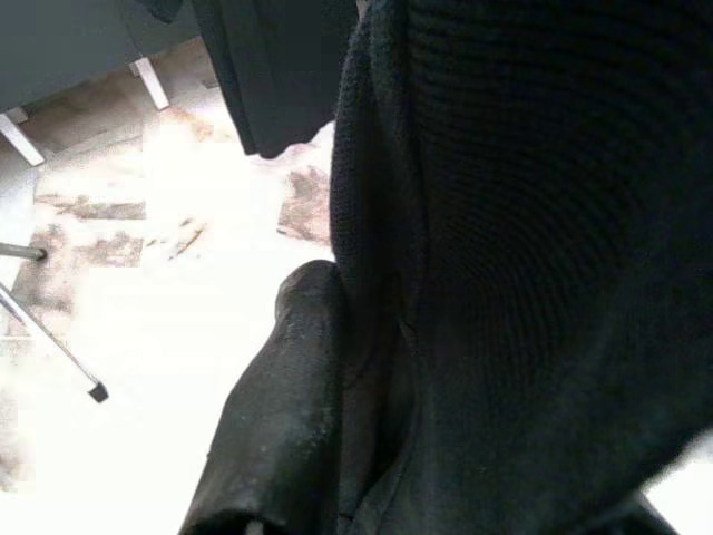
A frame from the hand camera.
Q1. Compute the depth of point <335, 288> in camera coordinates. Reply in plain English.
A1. It's 3.5 inches away.

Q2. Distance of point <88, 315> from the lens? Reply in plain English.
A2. Maybe 36.2 inches.

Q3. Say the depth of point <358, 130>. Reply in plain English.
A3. 2.7 inches, roughly.

